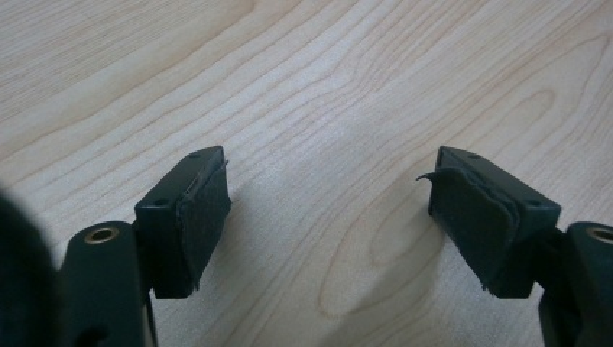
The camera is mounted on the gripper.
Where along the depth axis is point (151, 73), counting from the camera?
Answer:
Approximately 5 in.
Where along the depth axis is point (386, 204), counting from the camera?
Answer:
Approximately 4 in.
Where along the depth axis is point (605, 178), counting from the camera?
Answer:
Approximately 4 in.
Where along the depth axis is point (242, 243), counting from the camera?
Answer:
Approximately 4 in.
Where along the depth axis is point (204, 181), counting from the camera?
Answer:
Approximately 3 in.
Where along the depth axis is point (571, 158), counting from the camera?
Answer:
Approximately 5 in.
